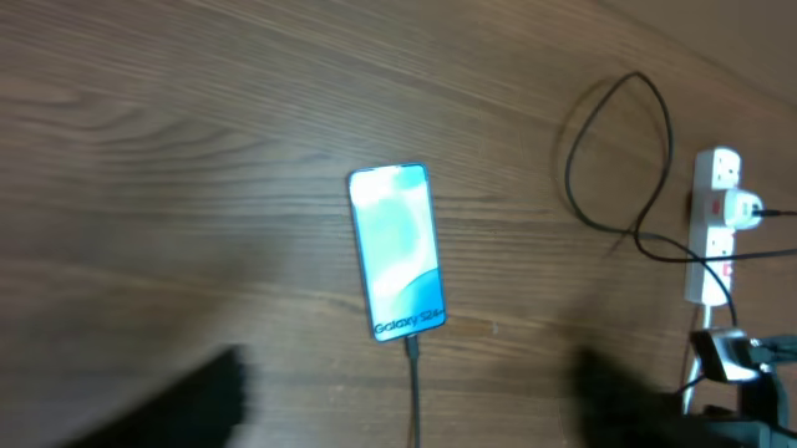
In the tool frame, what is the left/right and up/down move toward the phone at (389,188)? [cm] 0.9 cm left / 6.0 cm down
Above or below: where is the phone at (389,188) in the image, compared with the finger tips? above
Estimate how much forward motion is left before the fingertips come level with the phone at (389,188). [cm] 27.4 cm
